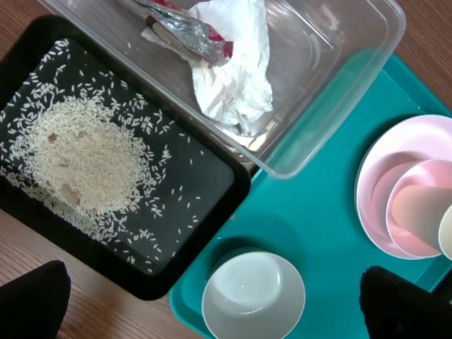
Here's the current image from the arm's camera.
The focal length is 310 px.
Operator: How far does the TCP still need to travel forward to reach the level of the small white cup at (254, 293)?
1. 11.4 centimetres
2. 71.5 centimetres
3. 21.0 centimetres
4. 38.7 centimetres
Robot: 3
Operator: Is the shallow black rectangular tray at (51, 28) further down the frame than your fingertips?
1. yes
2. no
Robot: 2
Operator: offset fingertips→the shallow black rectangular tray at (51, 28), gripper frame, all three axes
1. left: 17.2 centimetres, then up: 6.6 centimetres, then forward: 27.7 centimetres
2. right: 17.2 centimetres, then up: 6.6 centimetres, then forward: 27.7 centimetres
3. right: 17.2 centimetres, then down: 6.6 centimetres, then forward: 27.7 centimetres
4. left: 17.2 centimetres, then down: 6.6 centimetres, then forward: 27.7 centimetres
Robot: 1
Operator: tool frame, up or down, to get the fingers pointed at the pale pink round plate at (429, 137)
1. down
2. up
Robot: 1
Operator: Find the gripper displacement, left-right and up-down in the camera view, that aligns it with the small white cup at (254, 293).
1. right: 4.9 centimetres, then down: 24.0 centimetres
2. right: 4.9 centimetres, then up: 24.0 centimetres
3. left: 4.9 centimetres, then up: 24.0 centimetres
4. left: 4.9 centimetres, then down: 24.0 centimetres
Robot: 1
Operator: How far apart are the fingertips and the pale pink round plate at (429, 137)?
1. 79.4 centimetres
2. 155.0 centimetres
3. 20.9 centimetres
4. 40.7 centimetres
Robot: 4
